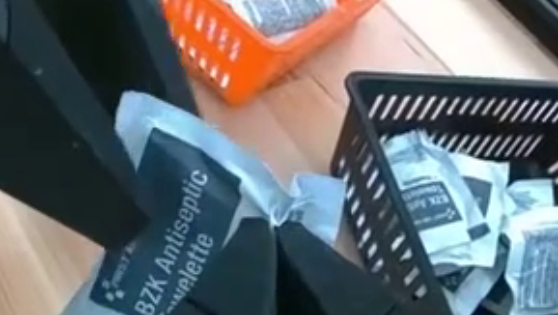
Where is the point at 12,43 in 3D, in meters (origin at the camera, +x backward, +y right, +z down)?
(-0.088, -0.039, -0.017)

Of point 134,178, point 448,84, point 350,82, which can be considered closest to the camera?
point 134,178

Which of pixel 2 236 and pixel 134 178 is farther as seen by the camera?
pixel 2 236

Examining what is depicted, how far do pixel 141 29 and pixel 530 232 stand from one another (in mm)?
198

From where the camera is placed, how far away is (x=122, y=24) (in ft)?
0.415

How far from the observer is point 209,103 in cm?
29.7

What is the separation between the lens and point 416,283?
0.229 metres

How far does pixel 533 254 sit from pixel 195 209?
0.195 meters

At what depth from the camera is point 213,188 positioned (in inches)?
4.28

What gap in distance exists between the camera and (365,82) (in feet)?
0.862

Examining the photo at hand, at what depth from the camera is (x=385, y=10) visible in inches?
15.74

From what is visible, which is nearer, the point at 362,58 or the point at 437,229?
the point at 437,229

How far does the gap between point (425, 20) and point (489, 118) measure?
0.116m

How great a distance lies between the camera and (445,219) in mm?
262

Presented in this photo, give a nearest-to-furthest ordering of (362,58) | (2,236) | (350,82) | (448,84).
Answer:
1. (2,236)
2. (350,82)
3. (448,84)
4. (362,58)

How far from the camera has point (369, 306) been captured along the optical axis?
0.076 m

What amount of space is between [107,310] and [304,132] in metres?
0.212

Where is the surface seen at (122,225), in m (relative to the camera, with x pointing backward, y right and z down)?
(-0.105, -0.027, 0.012)

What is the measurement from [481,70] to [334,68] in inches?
4.15

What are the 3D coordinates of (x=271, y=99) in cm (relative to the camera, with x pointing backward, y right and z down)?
(-31.5, -0.5, -2.9)

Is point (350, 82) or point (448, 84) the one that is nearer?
point (350, 82)

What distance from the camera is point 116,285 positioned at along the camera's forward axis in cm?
10.5
